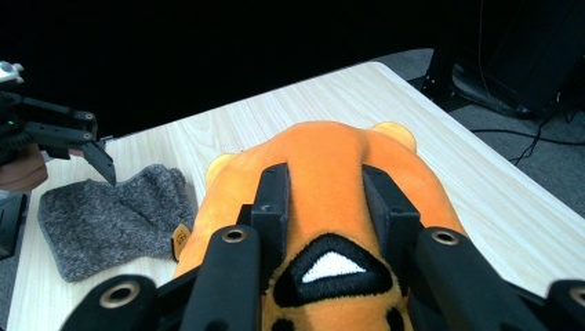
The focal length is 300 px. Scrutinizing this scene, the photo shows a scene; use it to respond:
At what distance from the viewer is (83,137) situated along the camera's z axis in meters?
0.271

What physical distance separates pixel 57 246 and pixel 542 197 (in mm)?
554

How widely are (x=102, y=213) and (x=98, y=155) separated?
0.283 feet

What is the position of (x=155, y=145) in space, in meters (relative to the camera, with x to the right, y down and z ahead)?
(-0.209, -0.030, 0.456)

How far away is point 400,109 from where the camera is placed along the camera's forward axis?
1.585 feet

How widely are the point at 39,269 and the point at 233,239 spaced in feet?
1.276

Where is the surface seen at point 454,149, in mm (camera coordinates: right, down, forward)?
(228, -22, 420)

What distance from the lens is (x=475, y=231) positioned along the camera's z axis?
33.6cm

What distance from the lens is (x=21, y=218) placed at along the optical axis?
1168 mm

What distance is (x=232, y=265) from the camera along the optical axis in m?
0.060

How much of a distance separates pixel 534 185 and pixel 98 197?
0.521 m

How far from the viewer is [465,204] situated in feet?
1.177

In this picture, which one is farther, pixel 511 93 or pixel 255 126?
pixel 511 93

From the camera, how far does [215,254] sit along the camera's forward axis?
2.50 inches

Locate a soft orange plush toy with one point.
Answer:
(331,179)

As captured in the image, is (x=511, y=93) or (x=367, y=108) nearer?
(x=367, y=108)

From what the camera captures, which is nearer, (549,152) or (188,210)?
(188,210)

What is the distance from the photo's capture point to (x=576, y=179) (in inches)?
47.95
